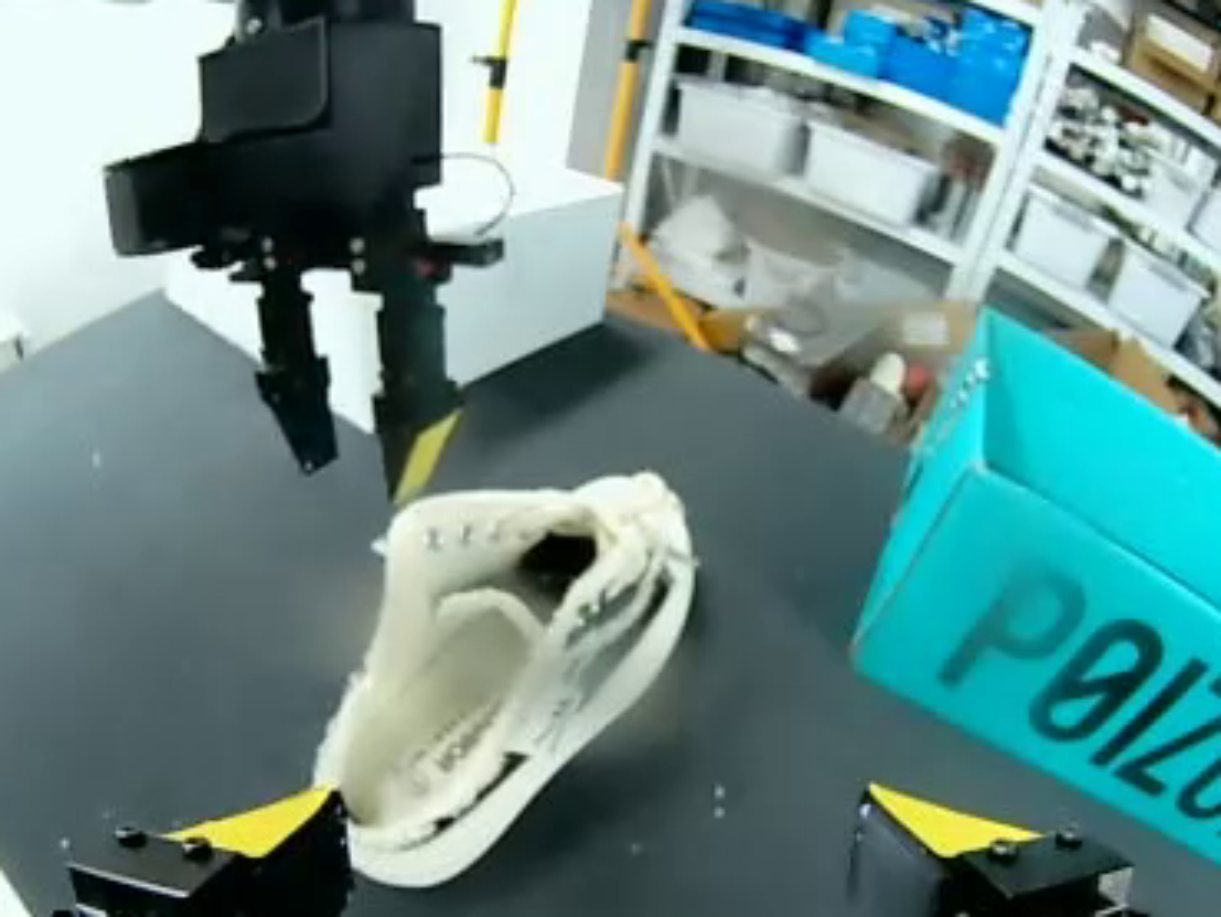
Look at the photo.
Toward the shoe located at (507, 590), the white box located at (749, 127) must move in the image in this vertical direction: down.
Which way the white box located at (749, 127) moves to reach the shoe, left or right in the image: left.
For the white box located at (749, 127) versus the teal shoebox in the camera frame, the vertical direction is up.
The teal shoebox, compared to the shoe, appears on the right side in the image.
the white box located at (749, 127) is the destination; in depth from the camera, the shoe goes farther
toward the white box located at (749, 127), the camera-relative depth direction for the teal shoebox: farther
